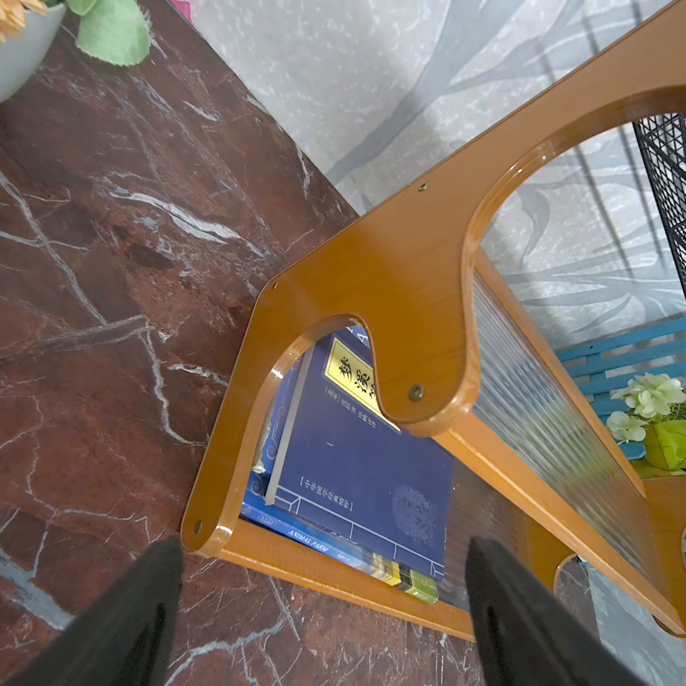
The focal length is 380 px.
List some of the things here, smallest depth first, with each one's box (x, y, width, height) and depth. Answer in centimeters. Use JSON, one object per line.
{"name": "dark blue book", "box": [265, 328, 189, 251], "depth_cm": 25.9}
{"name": "white artificial flower", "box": [611, 373, 74, 46], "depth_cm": 47.0}
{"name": "white artificial flower", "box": [606, 411, 41, 31], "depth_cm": 49.2}

